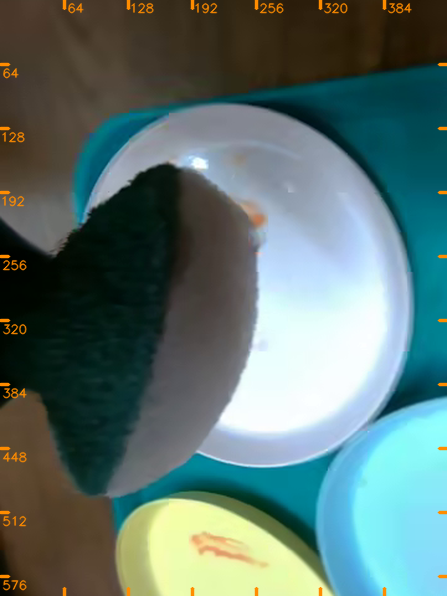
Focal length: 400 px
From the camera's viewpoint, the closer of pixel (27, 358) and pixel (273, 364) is pixel (27, 358).
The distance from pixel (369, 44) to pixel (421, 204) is seven centimetres.
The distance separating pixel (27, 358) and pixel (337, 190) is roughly sixteen centimetres.
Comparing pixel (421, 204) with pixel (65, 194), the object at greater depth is pixel (65, 194).
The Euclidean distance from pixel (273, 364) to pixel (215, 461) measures nine centimetres.
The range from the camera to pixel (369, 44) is seventeen centimetres.
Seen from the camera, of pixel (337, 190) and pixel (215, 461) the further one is pixel (215, 461).
